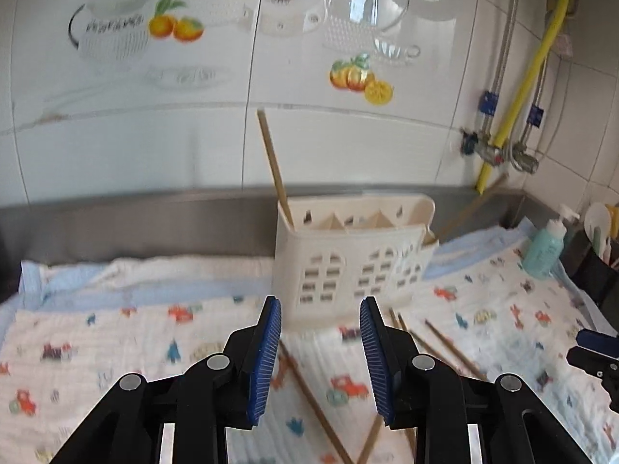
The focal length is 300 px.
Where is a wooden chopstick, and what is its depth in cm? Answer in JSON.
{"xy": [320, 416], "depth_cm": 24.7}
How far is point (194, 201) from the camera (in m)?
0.346
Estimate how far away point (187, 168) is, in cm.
34.6
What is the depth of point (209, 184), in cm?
36.9
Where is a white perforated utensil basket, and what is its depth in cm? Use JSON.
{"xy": [347, 250], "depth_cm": 28.4}
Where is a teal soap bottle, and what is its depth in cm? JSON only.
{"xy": [547, 247], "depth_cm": 47.4}
